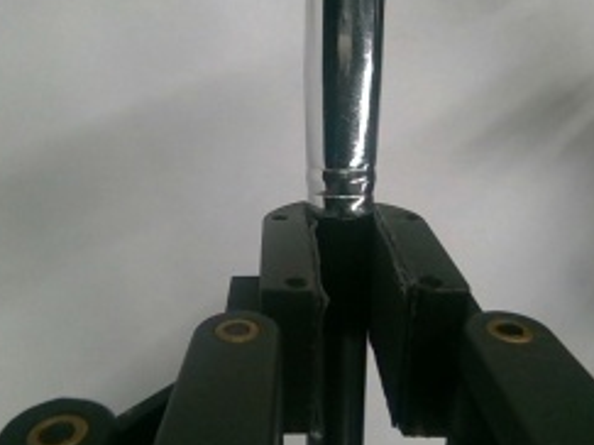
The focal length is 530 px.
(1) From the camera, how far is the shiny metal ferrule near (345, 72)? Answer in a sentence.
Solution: The camera sees the shiny metal ferrule near (345, 72) at a depth of 8.4 cm.
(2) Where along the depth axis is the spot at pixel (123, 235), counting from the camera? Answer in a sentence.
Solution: The estimated depth of the spot at pixel (123, 235) from the camera is 14.4 cm.
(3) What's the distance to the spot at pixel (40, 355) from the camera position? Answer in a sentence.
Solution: The camera is separated from the spot at pixel (40, 355) by 12.5 cm.
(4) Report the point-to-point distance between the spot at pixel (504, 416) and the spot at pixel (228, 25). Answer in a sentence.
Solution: The distance from the spot at pixel (504, 416) to the spot at pixel (228, 25) is 15.8 cm.
